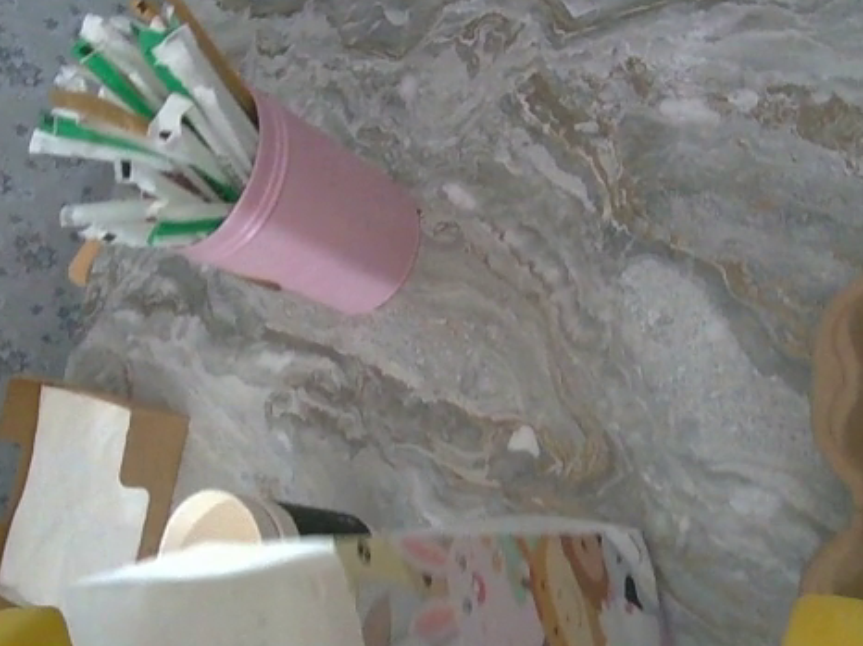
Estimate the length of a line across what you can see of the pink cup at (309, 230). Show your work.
True size ≈ 9.6 cm
Endpoints: (282, 286), (348, 152)
Size in the image = √((348 − 282)² + (286 − 152)²) = 149 px
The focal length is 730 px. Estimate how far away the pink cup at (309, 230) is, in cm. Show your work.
Depth = focal length × true size ÷ size in the image = 730 × 9.6 ÷ 149 = 47.0 cm
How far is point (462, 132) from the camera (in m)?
0.517
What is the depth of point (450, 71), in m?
0.534
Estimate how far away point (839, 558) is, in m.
0.293
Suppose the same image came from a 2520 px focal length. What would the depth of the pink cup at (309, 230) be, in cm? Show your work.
Depth = focal length × true size ÷ size in the image = 2520 × 9.6 ÷ 149 = 162.4 cm
